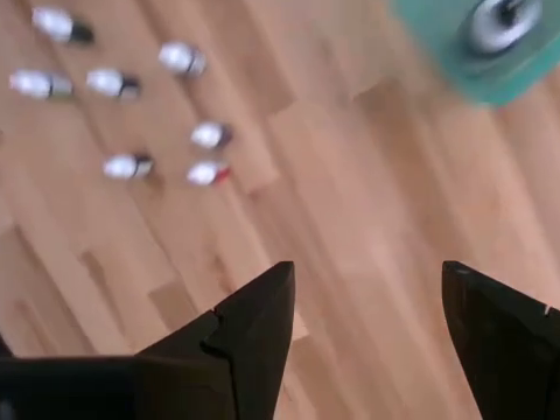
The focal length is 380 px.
To be in line with the tiny white-capped bottle at (41,85), the fingertips should slide 9.9 inches to the left.
The forward distance from the fingertips along the approach axis to the tiny white-capped bottle at (41,85) is 8.9 inches.
